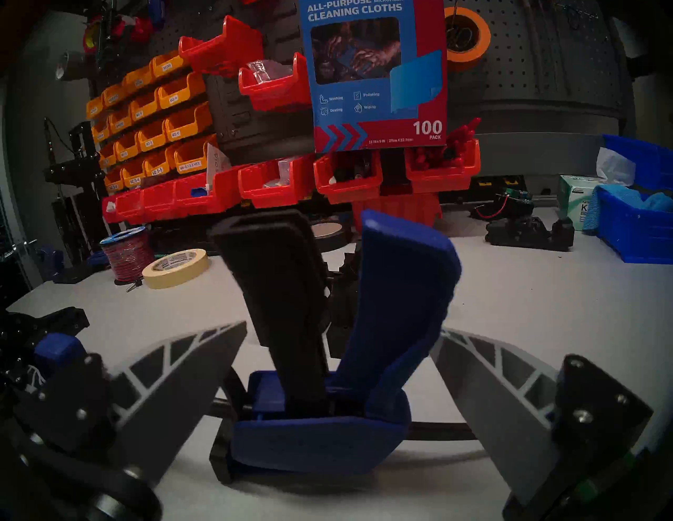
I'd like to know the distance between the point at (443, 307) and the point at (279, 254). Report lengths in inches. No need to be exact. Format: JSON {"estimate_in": 2}
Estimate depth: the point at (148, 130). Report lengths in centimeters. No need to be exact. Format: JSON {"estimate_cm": 56}
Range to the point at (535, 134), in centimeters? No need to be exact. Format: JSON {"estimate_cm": 42}
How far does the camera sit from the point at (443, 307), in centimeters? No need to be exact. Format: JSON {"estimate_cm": 7}
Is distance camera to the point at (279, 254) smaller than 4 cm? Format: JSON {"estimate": false}
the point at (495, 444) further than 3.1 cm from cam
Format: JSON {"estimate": true}
